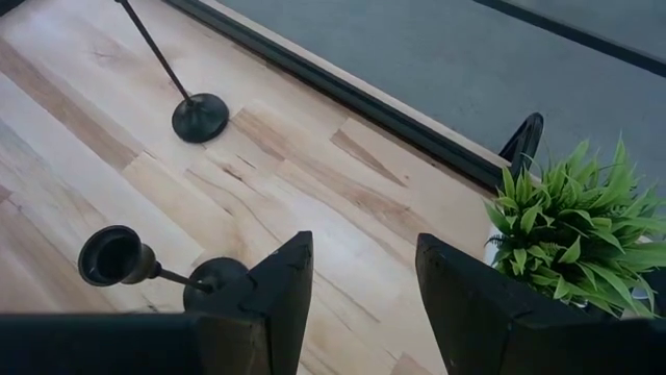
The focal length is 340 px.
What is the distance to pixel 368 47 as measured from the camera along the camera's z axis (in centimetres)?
153.2

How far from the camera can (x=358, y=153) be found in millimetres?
379

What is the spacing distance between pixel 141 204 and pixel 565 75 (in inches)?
65.26

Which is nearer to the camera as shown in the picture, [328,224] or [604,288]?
[604,288]

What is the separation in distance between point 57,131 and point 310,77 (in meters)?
0.324

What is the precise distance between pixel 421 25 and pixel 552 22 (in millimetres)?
589

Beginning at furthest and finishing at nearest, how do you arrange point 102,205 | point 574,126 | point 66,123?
point 574,126
point 66,123
point 102,205

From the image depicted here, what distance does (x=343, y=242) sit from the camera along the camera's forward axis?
34.0cm

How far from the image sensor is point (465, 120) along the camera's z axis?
1354 mm

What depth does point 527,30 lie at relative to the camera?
1521 mm

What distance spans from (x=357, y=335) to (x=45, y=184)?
392 millimetres

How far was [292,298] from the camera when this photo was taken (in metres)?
0.076

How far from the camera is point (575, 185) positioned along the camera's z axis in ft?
0.676

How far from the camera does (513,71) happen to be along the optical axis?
1437mm

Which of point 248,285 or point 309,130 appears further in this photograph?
point 309,130

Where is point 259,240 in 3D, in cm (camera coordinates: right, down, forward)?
(-7.7, 5.3, 34.7)

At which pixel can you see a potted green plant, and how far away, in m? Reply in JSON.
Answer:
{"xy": [567, 240], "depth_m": 0.211}

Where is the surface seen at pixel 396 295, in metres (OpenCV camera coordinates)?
(0.059, 0.100, 0.316)
